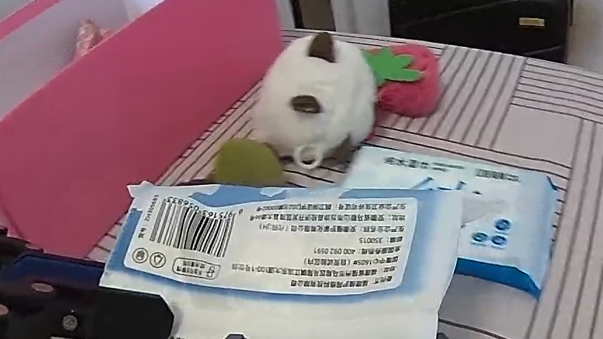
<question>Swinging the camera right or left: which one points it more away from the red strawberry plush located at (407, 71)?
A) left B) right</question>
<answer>A) left</answer>
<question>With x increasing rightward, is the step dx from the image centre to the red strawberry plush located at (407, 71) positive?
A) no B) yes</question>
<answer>B) yes</answer>
